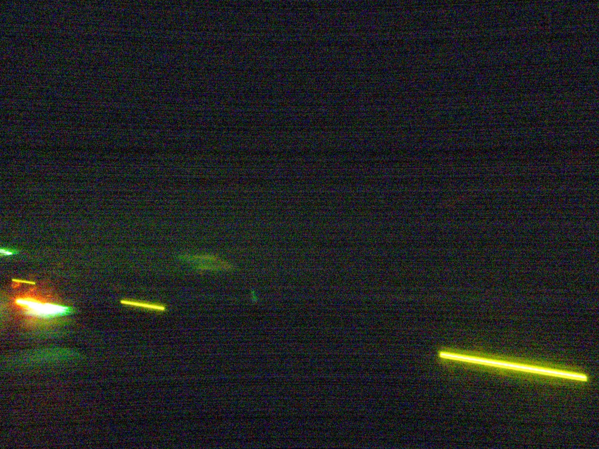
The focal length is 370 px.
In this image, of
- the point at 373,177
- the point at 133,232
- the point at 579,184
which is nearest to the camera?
the point at 579,184

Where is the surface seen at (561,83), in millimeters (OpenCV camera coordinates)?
(1187, -614, 1670)

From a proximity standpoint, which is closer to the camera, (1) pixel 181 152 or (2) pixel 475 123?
(2) pixel 475 123

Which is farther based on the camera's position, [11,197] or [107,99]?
[11,197]

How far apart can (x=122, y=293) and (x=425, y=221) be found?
274cm

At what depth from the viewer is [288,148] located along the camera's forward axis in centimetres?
248

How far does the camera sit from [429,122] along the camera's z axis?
199 centimetres

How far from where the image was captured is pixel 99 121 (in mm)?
3694

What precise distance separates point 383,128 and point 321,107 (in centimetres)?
49

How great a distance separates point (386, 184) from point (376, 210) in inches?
6.2

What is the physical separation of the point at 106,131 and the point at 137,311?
174 cm

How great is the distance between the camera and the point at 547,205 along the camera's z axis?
5.65 feet

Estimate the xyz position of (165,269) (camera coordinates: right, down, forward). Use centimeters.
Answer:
(-115, 38, 315)

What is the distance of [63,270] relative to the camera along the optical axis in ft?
13.2

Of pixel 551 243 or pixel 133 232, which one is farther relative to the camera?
pixel 133 232

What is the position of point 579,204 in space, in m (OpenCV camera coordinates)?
(1.28, -0.09, 1.67)

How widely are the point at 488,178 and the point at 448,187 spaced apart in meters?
0.19

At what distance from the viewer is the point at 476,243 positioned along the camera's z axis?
1.88m

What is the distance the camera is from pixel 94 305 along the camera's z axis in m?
4.11

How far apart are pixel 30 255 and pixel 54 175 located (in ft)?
3.33

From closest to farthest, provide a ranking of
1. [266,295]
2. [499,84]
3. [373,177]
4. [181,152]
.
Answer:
[499,84] < [373,177] < [266,295] < [181,152]

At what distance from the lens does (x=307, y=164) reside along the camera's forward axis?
7.93 ft

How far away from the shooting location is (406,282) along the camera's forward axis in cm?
202
